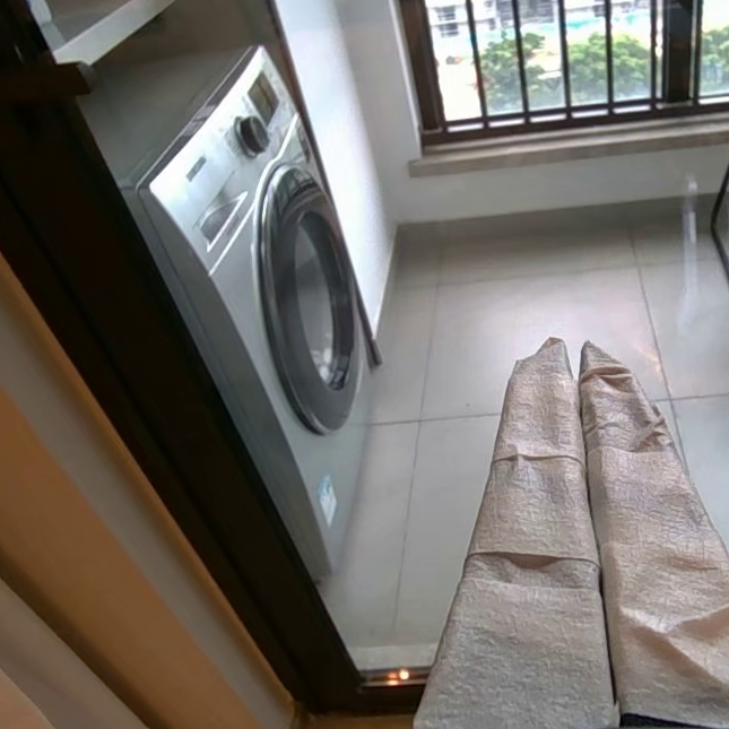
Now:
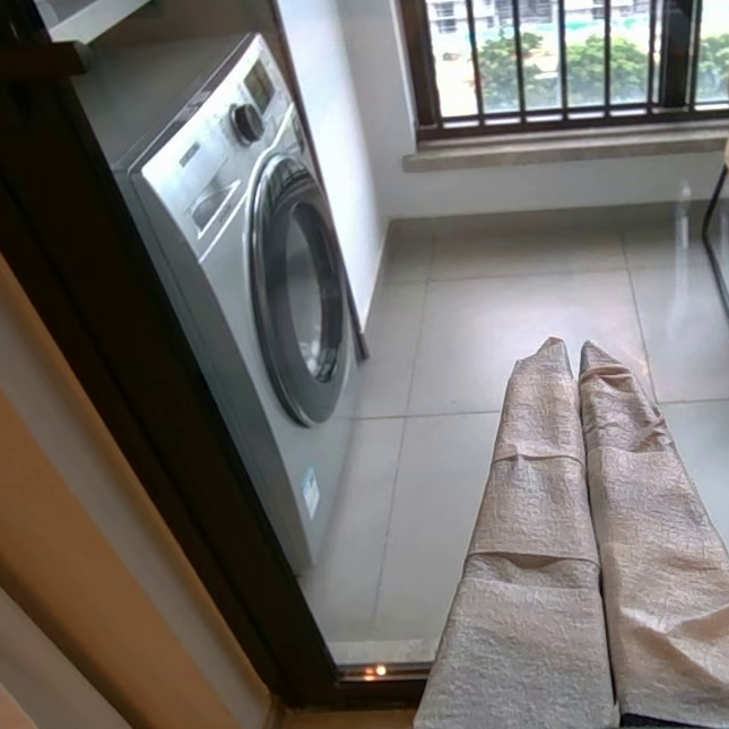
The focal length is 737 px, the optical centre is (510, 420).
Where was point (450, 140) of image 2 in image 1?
[454, 144]
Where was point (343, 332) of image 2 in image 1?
[354, 339]
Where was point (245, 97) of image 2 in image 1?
[250, 109]
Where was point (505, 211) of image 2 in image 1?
[512, 213]
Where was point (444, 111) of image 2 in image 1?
[448, 115]
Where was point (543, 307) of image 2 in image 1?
[553, 307]
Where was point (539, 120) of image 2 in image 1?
[543, 120]
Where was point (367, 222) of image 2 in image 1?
[375, 228]
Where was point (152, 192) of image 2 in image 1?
[160, 207]
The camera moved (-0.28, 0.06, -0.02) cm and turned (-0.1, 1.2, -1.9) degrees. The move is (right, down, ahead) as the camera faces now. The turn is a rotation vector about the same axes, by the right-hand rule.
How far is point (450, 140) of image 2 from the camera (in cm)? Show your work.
In image 1: (454, 144)
Lens distortion: small
With the camera's turn undone = (454, 144) rotated by (0.1, -1.2, 1.9) degrees = (448, 140)
Shift in x = 448 − 450 = -2 px, too small to triangulate
Depth ≈ 188.5 cm
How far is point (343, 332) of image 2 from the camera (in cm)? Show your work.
In image 1: (354, 339)
Lens distortion: small
With the camera's turn undone = (354, 339) rotated by (0.1, -1.2, 1.9) degrees = (341, 332)
Shift in x = 341 − 343 = -2 px, too small to triangulate
Depth ≈ 138.2 cm
